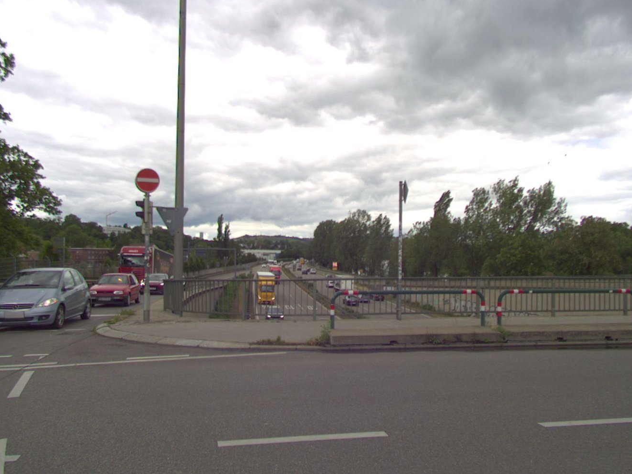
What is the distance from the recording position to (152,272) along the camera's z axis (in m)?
43.4

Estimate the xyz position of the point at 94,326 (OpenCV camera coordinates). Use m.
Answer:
(-6.04, 2.38, 12.69)

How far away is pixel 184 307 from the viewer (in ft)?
42.9

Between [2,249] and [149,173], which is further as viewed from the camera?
[2,249]

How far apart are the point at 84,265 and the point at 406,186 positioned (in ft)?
109

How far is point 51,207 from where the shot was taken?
96.3ft

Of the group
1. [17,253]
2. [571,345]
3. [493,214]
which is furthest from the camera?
[493,214]

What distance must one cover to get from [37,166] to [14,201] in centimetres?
329

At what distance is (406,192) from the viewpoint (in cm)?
1155

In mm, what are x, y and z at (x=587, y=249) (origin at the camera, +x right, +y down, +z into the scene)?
(29811, 1406, 54403)

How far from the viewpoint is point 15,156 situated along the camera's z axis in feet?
97.1

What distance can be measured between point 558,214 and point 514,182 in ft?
28.1

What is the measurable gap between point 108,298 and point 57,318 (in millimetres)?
8190

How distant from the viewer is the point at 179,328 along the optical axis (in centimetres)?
1069

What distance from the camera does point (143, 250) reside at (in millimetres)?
41538

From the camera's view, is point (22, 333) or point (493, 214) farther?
point (493, 214)

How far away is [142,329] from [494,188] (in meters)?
78.5

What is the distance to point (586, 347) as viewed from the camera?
30.5 feet

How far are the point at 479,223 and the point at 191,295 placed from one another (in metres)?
73.0

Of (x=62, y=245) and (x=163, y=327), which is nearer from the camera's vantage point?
(x=163, y=327)

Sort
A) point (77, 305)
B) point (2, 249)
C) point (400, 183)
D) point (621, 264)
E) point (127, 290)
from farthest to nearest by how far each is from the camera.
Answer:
point (621, 264) → point (2, 249) → point (127, 290) → point (77, 305) → point (400, 183)

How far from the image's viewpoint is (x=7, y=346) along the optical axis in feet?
29.6

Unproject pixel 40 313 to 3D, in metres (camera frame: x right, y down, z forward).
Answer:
(-6.96, 1.88, 11.72)
